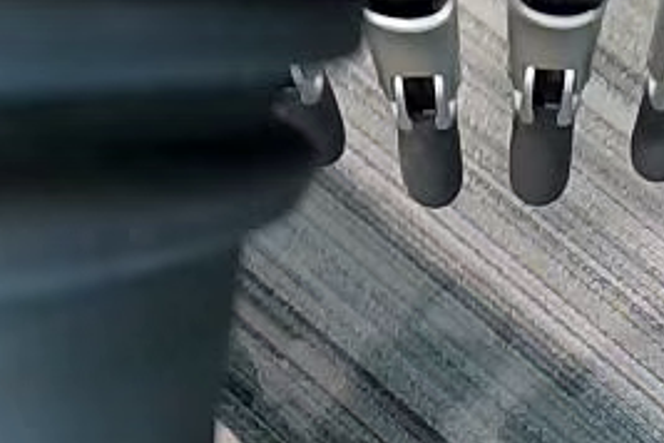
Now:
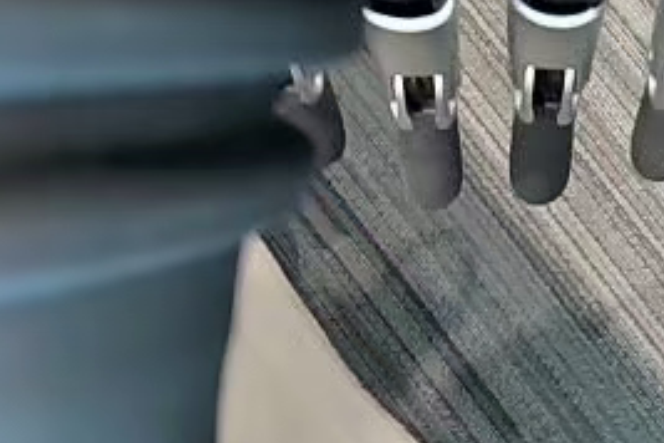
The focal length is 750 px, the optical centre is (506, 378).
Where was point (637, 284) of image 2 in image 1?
[609, 330]
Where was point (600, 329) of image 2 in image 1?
[580, 384]
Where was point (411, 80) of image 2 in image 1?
on the gripper
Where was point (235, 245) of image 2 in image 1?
on the gripper
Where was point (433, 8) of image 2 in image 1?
on the gripper
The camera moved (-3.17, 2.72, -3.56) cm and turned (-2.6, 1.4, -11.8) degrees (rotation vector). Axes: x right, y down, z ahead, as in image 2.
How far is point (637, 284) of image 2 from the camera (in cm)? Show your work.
Match in image 1: (609, 330)
Lens distortion: small
Without the rotation = (609, 330) rotated by (2.6, -1.4, 11.8) degrees = (602, 316)
Shift in x = 602 − 637 = -35 px
Pixels from centre = 602 − 506 = 96 px
Depth = (focal length × move right − pixels from centre × move ahead) ÷ shift = (750 × (-3.17) − 96 × (-3.56)) ÷ (-35) = (-2377.5 − (-341.76)) ÷ (-35) = -2035.74 ÷ (-35) = 58.2 cm
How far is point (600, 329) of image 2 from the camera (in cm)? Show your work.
Match in image 1: (580, 384)
Lens distortion: small
Without the rotation = (580, 384) rotated by (2.6, -1.4, 11.8) degrees = (562, 363)
Shift in x = 562 − 600 = -38 px
Pixels from centre = 562 − 506 = 56 px
Depth = (focal length × move right − pixels from centre × move ahead) ÷ shift = (750 × (-3.17) − 56 × (-3.56)) ÷ (-38) = (-2377.5 − (-199.36)) ÷ (-38) = -2178.14 ÷ (-38) = 57.3 cm
